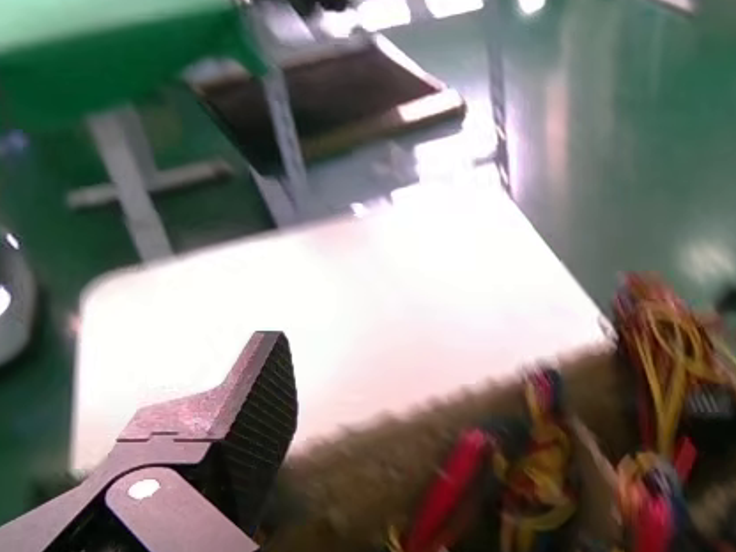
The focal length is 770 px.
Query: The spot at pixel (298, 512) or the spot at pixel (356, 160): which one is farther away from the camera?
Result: The spot at pixel (356, 160).
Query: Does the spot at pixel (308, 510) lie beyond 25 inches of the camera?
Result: No.
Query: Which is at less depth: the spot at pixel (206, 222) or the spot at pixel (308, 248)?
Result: The spot at pixel (308, 248).
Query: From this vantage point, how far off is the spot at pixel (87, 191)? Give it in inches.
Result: 105.3 inches.
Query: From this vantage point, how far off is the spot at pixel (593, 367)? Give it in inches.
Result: 16.7 inches.
